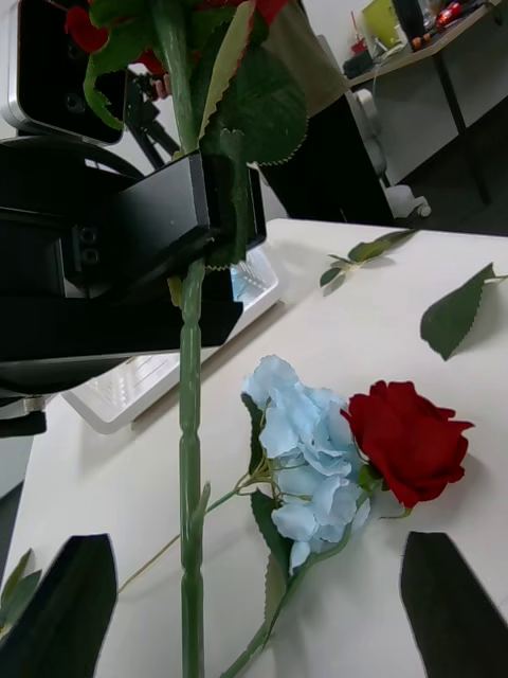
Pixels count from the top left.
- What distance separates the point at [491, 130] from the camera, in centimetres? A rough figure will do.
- 242 centimetres, roughly.
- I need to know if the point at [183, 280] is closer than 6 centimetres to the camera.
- No
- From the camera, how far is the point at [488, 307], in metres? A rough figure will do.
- Roughly 0.39 metres.
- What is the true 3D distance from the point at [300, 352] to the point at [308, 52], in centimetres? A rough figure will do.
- Just about 99 centimetres.
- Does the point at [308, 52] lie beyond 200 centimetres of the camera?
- No
